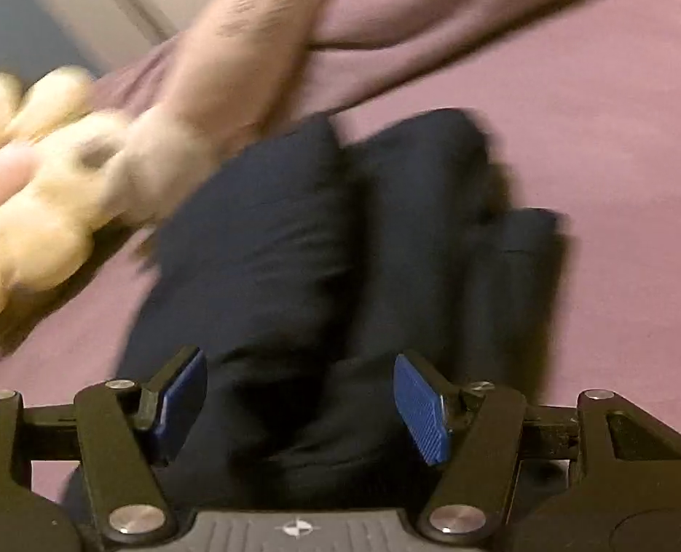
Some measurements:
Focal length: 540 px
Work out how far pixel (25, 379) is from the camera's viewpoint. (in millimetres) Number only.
712

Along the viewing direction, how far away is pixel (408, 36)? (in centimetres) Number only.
58.7

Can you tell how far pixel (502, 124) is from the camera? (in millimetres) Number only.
432

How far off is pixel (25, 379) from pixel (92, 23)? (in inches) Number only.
86.8

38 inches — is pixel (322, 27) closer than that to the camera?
yes

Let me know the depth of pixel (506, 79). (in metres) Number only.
0.478

